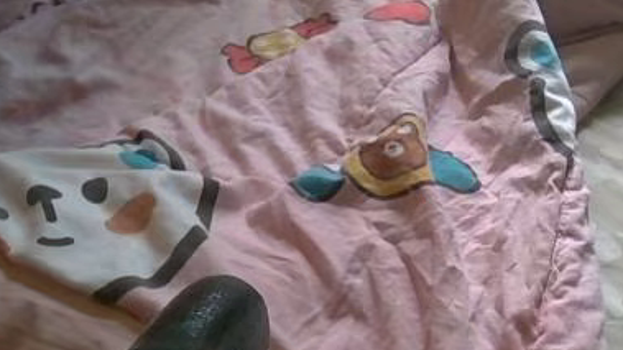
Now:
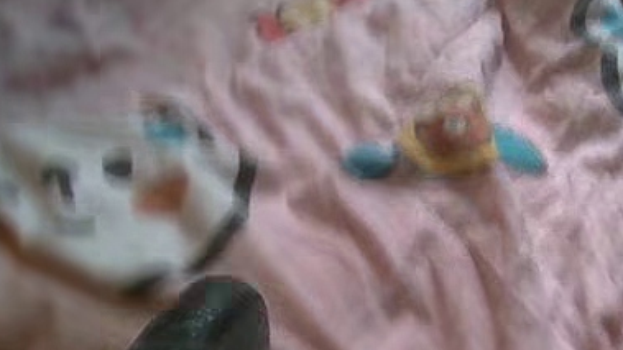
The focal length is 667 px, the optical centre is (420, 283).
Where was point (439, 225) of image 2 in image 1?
[378, 240]
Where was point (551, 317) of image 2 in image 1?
[473, 319]
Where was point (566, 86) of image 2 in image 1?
[500, 113]
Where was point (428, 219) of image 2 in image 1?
[368, 234]
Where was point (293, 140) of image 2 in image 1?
[253, 165]
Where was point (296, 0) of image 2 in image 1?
[266, 34]
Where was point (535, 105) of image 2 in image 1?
[473, 131]
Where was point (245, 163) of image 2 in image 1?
[209, 186]
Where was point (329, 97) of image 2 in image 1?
[288, 125]
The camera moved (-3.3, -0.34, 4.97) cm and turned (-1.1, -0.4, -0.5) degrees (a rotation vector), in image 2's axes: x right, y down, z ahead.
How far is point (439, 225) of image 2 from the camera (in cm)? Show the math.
Match in image 1: (378, 240)
Lens distortion: small
Without the rotation = (378, 240) rotated by (1.1, 0.4, 0.5) degrees = (383, 227)
Disparity in x = 383 - 439 = -56 px
Pixels from centre = 383 - 420 = -37 px
Depth = (focal length * move right - pixels from centre * move ahead) / disparity = (667 * (-3.3) - (-37) * 4.97) / (-56) = (-2201.1 - (-183.89)) / (-56) = -2017.21 / (-56) = 36.0 cm
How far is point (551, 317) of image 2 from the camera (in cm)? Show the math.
Match in image 1: (473, 319)
Lens distortion: small
Without the rotation = (473, 319) rotated by (1.1, 0.4, 0.5) degrees = (477, 307)
Disparity in x = 477 - 551 = -74 px
Pixels from centre = 477 - 420 = 57 px
Depth = (focal length * move right - pixels from centre * move ahead) / disparity = (667 * (-3.3) - 57 * 4.97) / (-74) = (-2201.1 - 283.29) / (-74) = -2484.39 / (-74) = 33.6 cm
